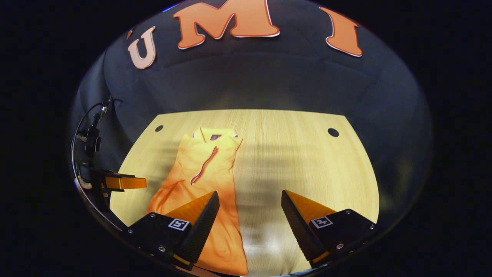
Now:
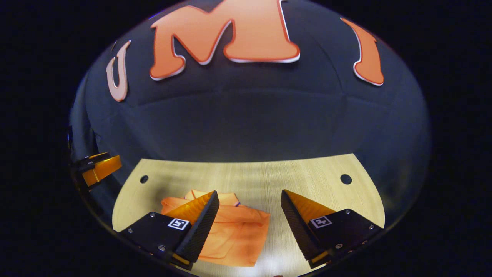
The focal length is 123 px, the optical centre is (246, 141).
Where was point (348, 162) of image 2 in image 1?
[337, 120]
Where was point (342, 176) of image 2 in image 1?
[329, 129]
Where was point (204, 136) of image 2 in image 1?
[215, 87]
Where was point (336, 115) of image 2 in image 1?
[317, 74]
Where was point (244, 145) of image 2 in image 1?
[245, 94]
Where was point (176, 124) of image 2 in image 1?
[194, 78]
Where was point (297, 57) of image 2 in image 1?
[278, 34]
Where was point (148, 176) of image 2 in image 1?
[163, 126]
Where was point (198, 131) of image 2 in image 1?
[211, 83]
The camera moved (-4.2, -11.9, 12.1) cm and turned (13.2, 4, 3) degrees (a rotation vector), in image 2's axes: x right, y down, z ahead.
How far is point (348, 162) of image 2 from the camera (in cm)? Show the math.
Same point in image 1: (337, 120)
Lens distortion: too large to triangulate
Depth by eye ≈ 38.9 cm
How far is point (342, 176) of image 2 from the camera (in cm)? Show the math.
Same point in image 1: (329, 129)
Lens distortion: too large to triangulate
Depth by eye ≈ 34.2 cm
